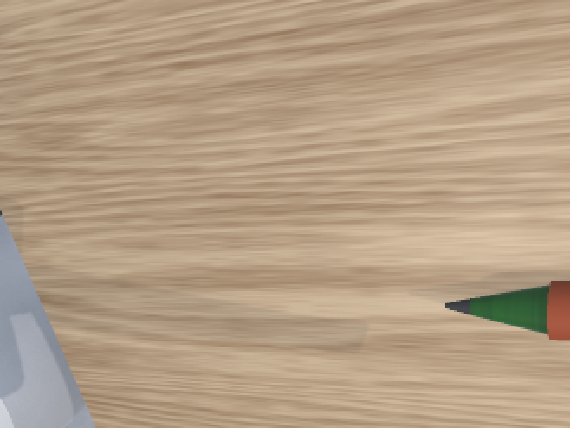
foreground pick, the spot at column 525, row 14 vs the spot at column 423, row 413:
the spot at column 525, row 14
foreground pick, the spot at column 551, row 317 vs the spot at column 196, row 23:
the spot at column 551, row 317
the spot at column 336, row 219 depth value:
181 mm
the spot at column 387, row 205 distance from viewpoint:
173 mm
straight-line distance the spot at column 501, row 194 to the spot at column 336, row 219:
43 mm
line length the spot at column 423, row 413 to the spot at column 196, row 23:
121 mm
